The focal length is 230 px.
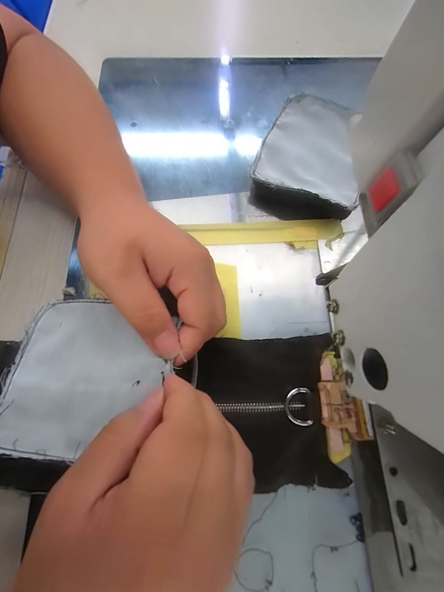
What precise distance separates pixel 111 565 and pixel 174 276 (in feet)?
0.39

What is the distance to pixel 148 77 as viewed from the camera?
1.015 feet

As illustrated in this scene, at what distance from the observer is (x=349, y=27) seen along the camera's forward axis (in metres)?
0.59

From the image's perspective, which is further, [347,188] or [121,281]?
[347,188]

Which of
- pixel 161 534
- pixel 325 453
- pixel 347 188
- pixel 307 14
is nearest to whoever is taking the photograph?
pixel 161 534

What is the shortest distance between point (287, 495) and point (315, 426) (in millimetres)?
55

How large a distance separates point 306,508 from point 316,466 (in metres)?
0.03

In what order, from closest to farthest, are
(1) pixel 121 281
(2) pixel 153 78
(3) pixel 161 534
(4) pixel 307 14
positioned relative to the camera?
(3) pixel 161 534 → (1) pixel 121 281 → (2) pixel 153 78 → (4) pixel 307 14

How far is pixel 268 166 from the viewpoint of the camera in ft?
0.80

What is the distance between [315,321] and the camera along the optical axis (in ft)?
0.73

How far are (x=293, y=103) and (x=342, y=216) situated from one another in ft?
0.48

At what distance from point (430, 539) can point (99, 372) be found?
261mm

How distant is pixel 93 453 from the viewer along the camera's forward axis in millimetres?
115

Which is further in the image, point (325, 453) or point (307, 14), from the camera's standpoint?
point (307, 14)

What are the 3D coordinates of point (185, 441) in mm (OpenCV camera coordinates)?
(-16, 64, 101)

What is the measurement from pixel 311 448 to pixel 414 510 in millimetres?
73

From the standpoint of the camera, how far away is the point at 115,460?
0.11 metres

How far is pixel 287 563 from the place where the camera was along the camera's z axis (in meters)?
0.17

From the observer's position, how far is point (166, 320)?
0.478 ft

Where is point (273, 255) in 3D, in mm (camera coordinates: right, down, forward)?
(54, -42, 241)

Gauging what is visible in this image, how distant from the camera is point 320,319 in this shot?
0.22 m

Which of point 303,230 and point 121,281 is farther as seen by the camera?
point 303,230

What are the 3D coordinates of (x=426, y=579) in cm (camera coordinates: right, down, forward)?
(14.3, 19.9, 16.3)
